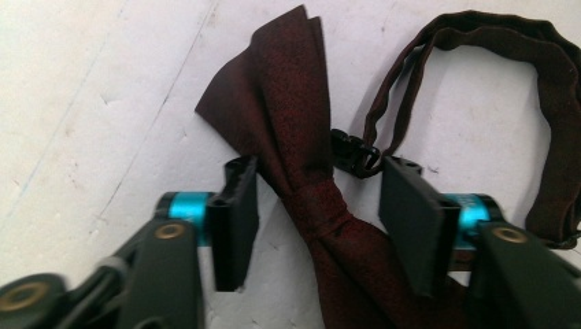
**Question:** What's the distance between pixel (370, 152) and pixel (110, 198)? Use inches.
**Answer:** 4.0 in

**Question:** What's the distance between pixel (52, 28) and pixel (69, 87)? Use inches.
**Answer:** 1.1 in

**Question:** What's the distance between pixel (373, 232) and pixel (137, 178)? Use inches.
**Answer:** 3.7 in

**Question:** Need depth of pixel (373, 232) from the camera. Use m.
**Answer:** 0.090 m

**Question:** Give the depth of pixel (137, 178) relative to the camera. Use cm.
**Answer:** 12.0 cm

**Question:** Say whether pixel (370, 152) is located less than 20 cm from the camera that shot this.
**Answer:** yes

